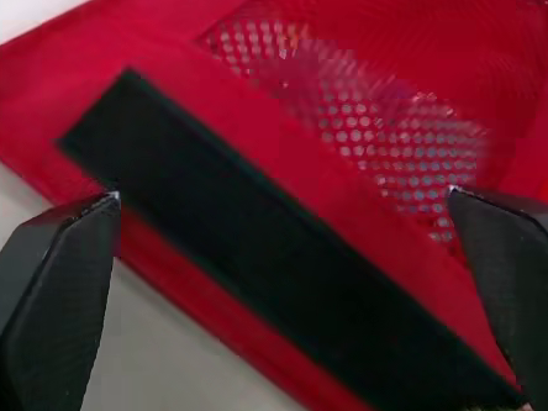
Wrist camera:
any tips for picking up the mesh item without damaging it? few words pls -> Pinch the solid edge gently
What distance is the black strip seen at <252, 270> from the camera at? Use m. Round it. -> 0.10 meters.
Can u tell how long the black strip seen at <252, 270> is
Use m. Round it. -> 0.10 meters.
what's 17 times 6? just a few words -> It's 102
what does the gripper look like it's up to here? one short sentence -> It seems to be reaching to grasp a piece of red fabric.
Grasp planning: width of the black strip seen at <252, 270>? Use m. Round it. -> 0.02 meters.
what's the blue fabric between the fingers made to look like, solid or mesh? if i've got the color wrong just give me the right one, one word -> Red
